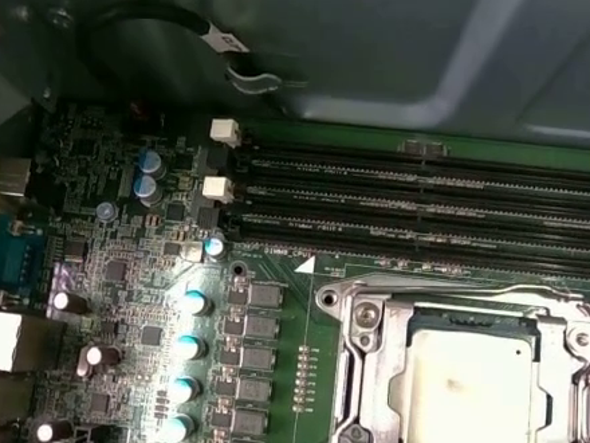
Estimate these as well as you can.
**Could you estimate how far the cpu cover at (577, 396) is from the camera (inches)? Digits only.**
6.4

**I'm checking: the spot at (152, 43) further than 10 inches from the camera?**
No

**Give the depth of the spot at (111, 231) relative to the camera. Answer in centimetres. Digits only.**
18.8

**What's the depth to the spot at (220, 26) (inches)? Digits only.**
6.1

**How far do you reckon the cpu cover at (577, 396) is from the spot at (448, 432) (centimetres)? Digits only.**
4.3

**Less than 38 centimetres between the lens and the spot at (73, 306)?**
Yes

